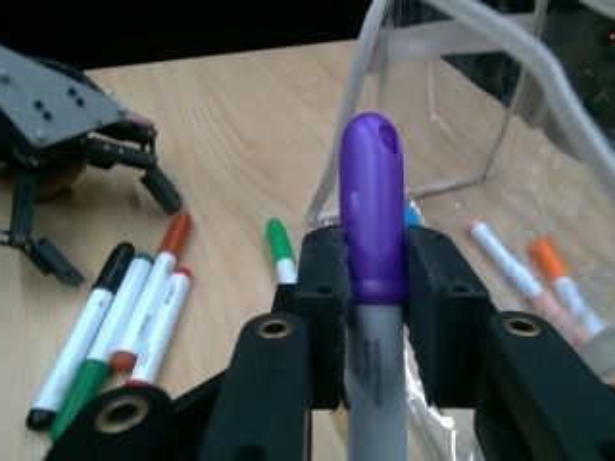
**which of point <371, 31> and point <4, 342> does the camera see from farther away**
point <4, 342>

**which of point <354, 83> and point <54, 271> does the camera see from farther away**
point <54, 271>

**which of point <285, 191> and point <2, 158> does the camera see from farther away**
point <285, 191>

